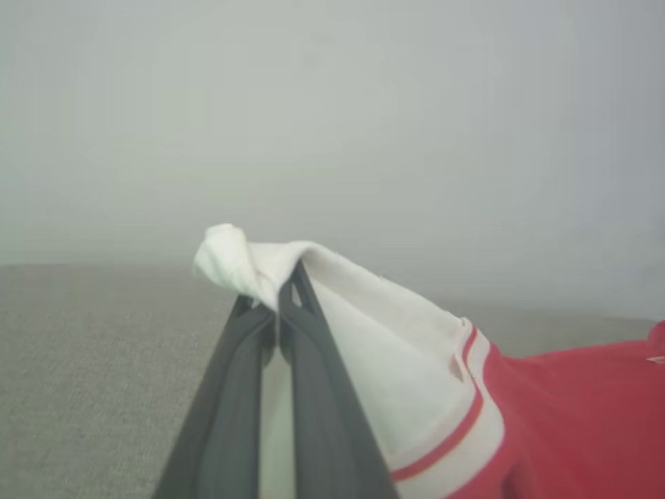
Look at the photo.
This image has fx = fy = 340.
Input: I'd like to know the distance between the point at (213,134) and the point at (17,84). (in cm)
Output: 26.9 cm
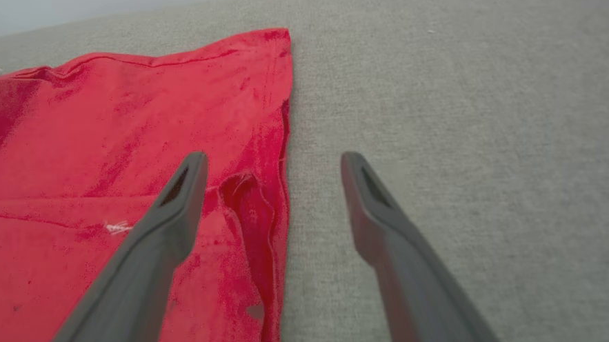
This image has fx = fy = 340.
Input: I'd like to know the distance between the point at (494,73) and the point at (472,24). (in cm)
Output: 5.6 cm
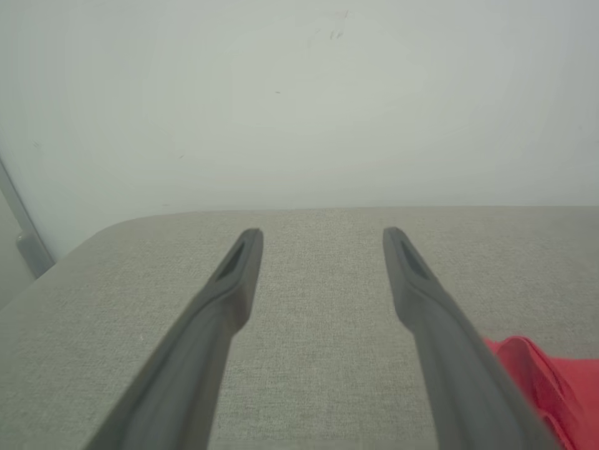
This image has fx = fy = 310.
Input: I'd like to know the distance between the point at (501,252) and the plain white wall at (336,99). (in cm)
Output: 38.2 cm
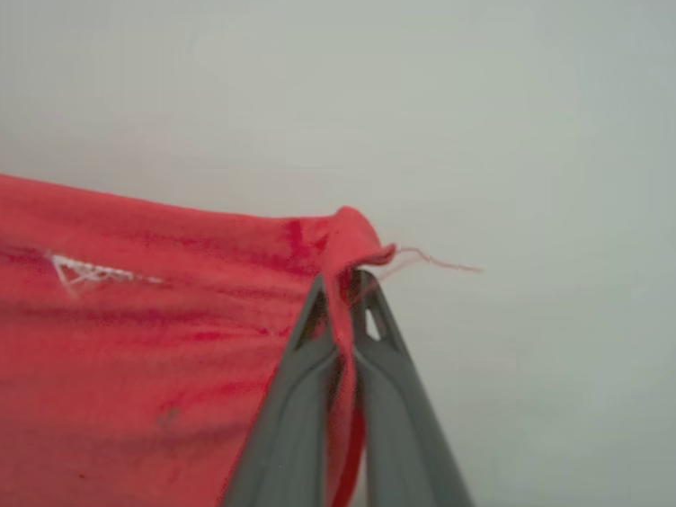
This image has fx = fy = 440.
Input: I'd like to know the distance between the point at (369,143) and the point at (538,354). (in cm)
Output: 20.5 cm
